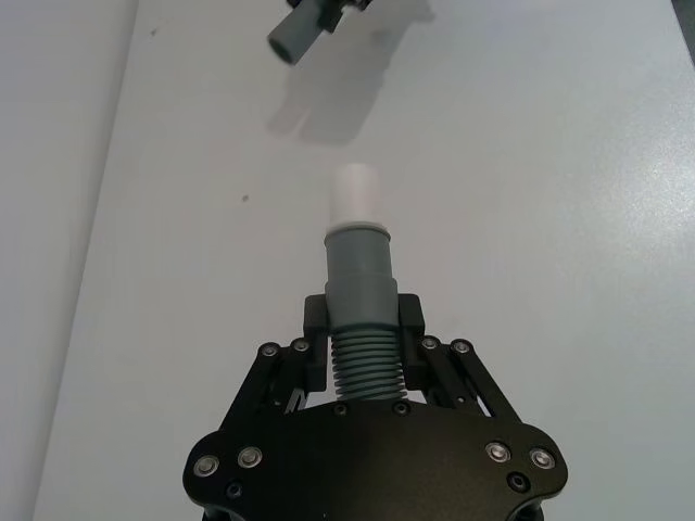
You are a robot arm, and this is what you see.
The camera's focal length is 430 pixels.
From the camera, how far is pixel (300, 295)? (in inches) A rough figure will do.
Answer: 13 inches.
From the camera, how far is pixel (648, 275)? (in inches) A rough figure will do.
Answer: 11 inches.
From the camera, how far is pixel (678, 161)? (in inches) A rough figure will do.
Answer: 11 inches.
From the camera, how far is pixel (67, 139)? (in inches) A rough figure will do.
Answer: 18 inches.
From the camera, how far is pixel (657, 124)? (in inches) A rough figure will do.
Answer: 12 inches.
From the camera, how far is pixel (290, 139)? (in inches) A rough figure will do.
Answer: 16 inches.
